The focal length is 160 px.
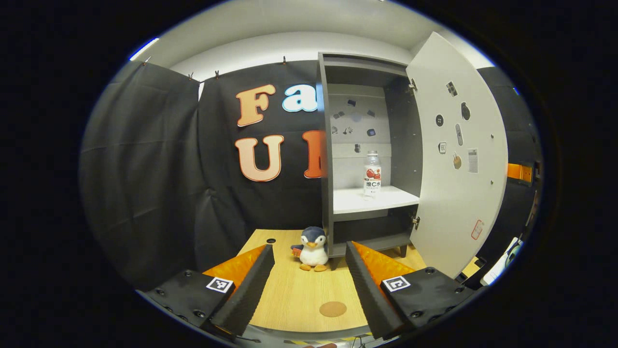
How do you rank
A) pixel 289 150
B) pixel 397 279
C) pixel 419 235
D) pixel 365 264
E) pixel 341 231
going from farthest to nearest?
1. pixel 289 150
2. pixel 341 231
3. pixel 419 235
4. pixel 365 264
5. pixel 397 279

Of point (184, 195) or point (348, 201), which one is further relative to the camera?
point (184, 195)

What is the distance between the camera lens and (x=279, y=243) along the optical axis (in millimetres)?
769

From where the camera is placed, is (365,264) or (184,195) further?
(184,195)

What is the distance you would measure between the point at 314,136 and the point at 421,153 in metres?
0.574

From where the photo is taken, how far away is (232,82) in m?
0.838

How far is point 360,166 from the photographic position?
0.718 meters

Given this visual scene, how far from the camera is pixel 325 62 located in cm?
38.3

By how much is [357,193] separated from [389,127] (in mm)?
421

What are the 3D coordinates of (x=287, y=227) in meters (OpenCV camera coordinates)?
(-0.140, 0.391, 0.974)

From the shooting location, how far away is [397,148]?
62.7 centimetres

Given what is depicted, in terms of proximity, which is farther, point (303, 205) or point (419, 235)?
point (303, 205)

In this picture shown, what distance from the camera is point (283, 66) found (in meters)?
0.830

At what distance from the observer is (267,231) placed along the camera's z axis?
0.911 metres

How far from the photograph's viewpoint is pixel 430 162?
39.3cm

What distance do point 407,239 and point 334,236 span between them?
0.321 meters

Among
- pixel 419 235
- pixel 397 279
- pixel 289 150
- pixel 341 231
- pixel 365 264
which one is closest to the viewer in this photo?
pixel 397 279

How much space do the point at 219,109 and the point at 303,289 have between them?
1.249 meters

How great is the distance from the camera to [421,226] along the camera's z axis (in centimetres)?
41.9

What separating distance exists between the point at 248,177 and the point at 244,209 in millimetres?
259

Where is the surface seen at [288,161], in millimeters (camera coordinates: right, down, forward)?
(-111, -100, 894)

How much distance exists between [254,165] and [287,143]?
25.6 centimetres

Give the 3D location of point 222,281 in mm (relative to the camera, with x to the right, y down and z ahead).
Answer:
(-54, 75, 65)
